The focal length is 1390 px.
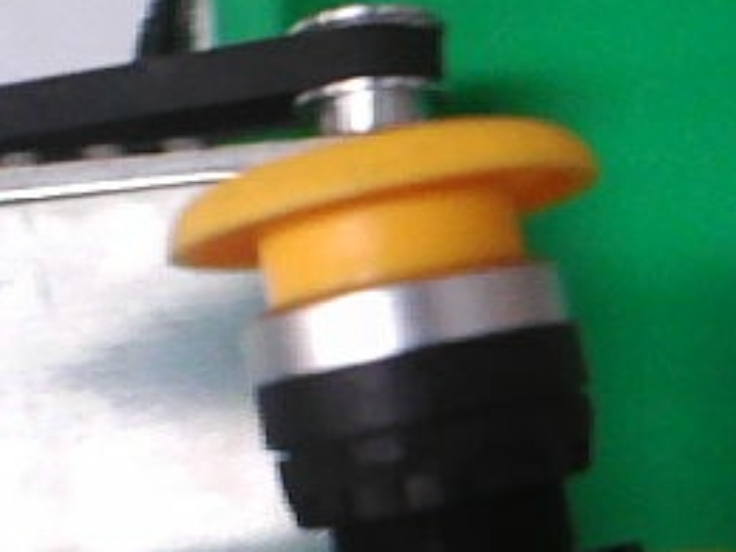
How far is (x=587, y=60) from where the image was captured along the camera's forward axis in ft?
0.98

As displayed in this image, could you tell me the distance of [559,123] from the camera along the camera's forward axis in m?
0.30

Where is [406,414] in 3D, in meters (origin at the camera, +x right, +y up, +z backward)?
(0.003, -0.010, -0.104)

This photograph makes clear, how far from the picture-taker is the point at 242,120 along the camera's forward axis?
0.801ft

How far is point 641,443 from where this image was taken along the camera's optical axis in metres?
0.29

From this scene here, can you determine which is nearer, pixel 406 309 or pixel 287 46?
pixel 406 309

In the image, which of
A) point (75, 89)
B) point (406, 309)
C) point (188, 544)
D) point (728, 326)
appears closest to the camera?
point (406, 309)

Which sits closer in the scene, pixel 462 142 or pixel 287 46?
pixel 462 142

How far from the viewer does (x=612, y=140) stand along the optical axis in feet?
0.98

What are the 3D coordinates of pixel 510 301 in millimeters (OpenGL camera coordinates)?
(11, -2, -107)

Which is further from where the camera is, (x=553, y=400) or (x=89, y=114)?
(x=89, y=114)

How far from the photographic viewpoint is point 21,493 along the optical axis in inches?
9.03

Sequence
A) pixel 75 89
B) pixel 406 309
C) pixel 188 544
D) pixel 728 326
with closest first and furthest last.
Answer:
pixel 406 309 < pixel 188 544 < pixel 75 89 < pixel 728 326

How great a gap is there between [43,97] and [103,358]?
5.0cm

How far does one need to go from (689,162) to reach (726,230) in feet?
0.06

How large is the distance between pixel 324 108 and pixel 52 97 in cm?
4.9

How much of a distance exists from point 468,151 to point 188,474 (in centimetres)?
13.3

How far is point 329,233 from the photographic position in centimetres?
10.8

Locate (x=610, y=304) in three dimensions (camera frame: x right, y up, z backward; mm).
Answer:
(51, -6, -292)

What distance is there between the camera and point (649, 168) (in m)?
0.30

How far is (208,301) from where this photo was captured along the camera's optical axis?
0.760 feet

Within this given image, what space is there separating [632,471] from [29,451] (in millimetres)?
123

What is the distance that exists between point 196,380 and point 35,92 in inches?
2.40
